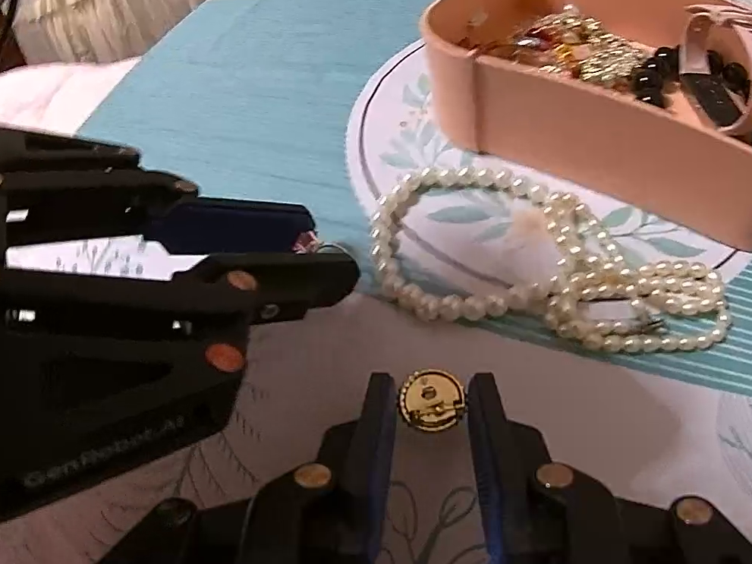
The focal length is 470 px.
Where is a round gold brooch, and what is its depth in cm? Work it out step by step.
Location: (430, 399)
Edge pixels: (432, 370), (432, 433)
Span in the image = 433 - 370 = 63 px
True span ≈ 1.8 cm
Distance = focal length × true span / span in the image = 470 × 1.8 / 63 = 13.4 cm
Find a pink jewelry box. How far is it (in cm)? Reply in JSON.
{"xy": [619, 167], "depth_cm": 15.6}
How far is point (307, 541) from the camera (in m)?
0.062
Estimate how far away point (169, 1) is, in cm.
101.2
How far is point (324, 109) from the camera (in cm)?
21.9
